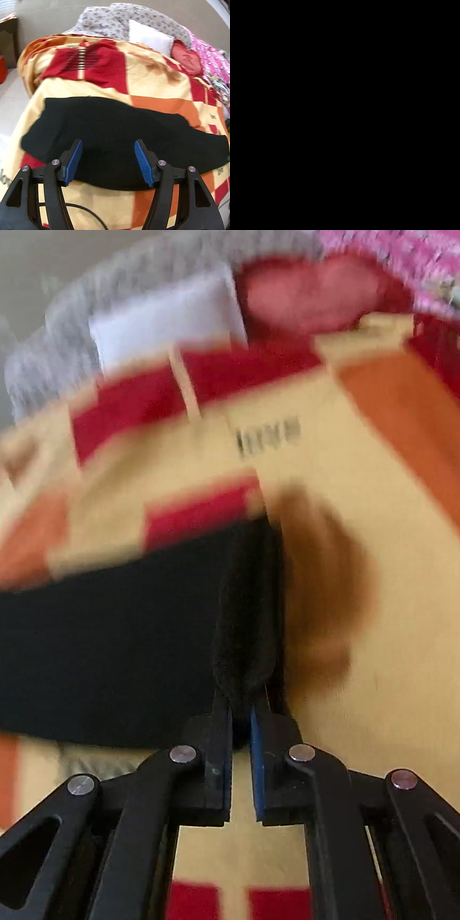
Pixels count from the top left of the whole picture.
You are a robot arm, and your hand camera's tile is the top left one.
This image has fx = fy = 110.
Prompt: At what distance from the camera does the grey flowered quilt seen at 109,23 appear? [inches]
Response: Approximately 25.1 inches

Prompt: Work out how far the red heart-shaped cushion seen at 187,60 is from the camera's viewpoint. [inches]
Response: Approximately 28.5 inches

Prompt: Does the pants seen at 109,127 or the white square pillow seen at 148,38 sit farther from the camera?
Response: The white square pillow

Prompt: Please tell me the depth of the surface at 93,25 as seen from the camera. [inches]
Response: Approximately 25.3 inches

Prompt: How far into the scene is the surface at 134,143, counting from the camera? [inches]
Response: Approximately 6.6 inches

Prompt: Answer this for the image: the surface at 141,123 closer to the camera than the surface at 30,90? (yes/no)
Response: Yes

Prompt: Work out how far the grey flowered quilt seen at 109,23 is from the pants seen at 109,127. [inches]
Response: Approximately 34.7 inches

